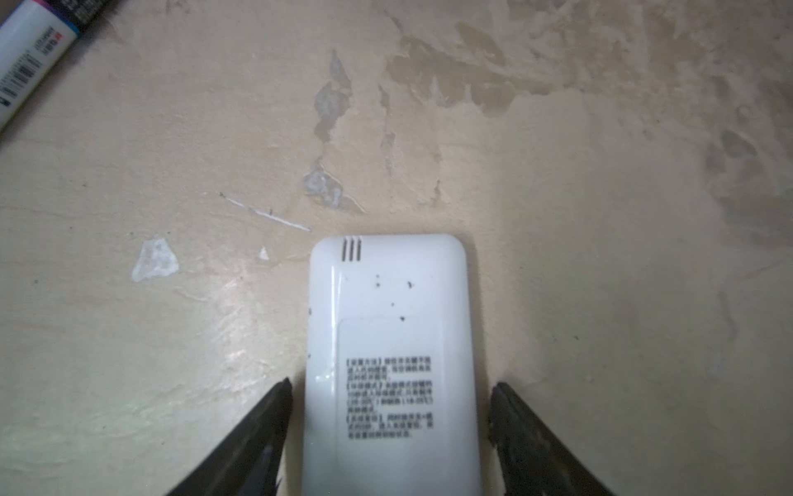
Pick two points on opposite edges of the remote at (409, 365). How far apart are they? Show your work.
Real size ≈ 5.3 cm
Endpoints: (306, 365), (473, 365)
Apparent size = 473 - 306 = 167 px
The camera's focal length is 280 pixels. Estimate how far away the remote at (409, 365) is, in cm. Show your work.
Distance = focal length × real size / apparent size = 280 × 5.3 / 167 = 8.9 cm
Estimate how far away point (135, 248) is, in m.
0.110
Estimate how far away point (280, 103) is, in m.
0.123
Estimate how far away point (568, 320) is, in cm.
10.6
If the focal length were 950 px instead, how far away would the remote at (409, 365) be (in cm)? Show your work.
Distance = focal length × real size / apparent size = 950 × 5.3 / 167 = 30.1 cm
